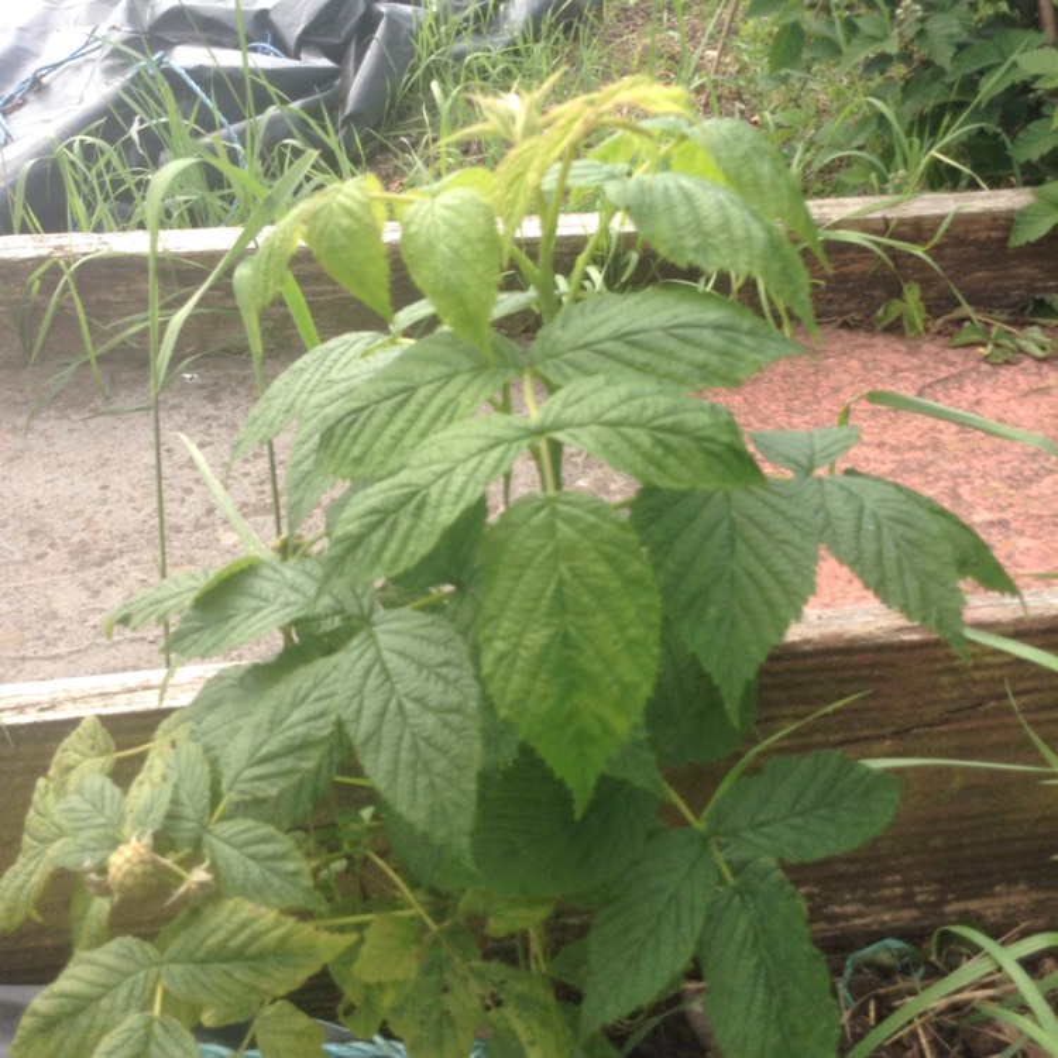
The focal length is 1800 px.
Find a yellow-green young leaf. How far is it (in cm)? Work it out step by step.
Position in the image: (569, 631)
Edge pixels: (555, 495), (583, 809)
Apparent size = sqrt((583 - 555)**2 + (809 - 495)**2) = 315 px
Physical size ~ 9.0 cm
Distance from the camera = focal length * physical size / apparent size = 1800 * 9.0 / 315 = 51.4 cm
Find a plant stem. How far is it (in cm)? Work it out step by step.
Position in the image: (404, 890)
Edge pixels: (371, 852), (438, 930)
Apparent size = sqrt((438 - 371)**2 + (930 - 852)**2) = 103 px
Physical size ~ 3.7 cm
Distance from the camera = focal length * physical size / apparent size = 1800 * 3.7 / 103 = 64.7 cm
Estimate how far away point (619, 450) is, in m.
0.52
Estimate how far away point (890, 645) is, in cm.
73.7
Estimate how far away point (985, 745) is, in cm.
77.9
